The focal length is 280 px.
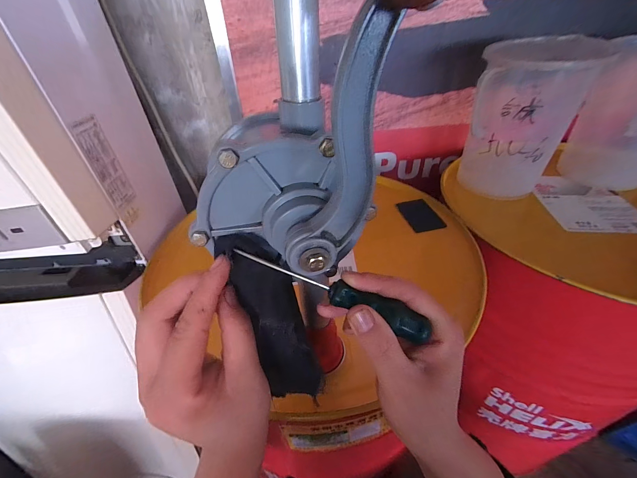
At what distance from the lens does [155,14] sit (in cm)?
59.5

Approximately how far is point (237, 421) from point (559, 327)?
1.767 feet

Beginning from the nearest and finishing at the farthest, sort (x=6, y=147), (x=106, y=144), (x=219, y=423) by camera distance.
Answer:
(x=219, y=423) < (x=6, y=147) < (x=106, y=144)

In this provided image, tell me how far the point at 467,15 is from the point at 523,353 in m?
0.711

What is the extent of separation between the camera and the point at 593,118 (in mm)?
633

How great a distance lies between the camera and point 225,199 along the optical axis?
0.573 ft

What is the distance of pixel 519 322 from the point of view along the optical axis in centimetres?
51.1

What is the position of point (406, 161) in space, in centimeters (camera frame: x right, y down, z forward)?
(25.5, -22.1, 80.7)

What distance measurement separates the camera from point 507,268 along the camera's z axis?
1.556 feet

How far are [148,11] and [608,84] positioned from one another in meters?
1.015

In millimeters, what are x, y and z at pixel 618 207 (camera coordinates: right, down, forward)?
(577, -59, 537)

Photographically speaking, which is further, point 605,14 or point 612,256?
point 605,14

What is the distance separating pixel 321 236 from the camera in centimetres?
15.6

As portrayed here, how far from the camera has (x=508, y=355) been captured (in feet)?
1.877

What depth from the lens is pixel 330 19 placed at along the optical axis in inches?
23.34

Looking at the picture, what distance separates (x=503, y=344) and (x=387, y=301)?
53.9 centimetres

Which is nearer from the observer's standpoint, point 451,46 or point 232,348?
point 232,348

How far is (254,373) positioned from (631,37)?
1002mm

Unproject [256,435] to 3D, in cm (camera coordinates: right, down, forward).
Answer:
(-4.4, 14.1, 20.1)

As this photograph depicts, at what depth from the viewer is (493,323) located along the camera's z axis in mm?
554

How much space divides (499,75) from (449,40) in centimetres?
23.4

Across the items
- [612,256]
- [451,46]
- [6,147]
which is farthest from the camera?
[451,46]

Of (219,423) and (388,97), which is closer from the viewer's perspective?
(219,423)
